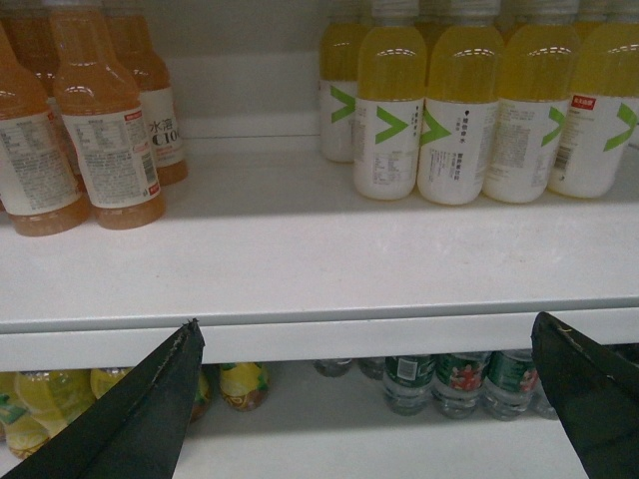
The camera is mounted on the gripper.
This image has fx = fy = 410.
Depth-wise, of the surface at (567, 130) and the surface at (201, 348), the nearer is the surface at (201, 348).
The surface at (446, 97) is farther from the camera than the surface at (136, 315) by 0.08 metres.
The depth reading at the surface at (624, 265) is 0.31 metres.
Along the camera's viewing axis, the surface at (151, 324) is 0.26 metres out.
